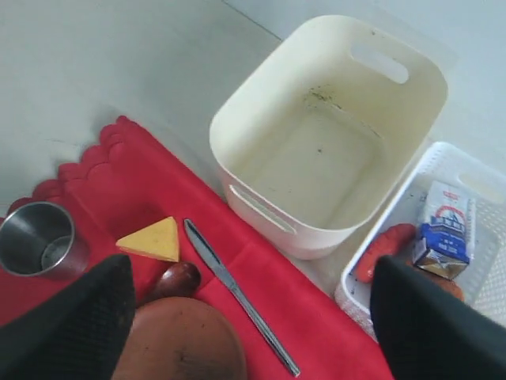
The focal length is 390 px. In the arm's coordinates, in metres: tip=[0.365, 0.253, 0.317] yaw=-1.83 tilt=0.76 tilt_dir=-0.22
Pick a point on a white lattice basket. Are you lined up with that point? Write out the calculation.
White lattice basket: pixel (473, 182)
Going straight down, the gripper lands at: (255, 325)
Error right in the picture ≈ 0.250 m
Error up in the picture ≈ 0.154 m
Picture right, in the arm's axes = (cos(yaw), sin(yaw)) = (cos(-1.83), sin(-1.83)) = (-0.256, -0.967)
Picture up, in the arm's axes = (-sin(yaw), cos(yaw)) = (0.967, -0.256)
Move = error right × picture right + error up × picture up = 0.250 × (-0.256, -0.967) + 0.154 × (0.967, -0.256) = (0.085, -0.281) m
Target = tip + move = (0.365, 0.253) + (0.085, -0.281) = (0.450, -0.028) m
Distance to move = √(0.085² + (-0.281)²) = 0.294 m
Lined up (within 0.02 m)? 0.294 ≥ 0.02, so no
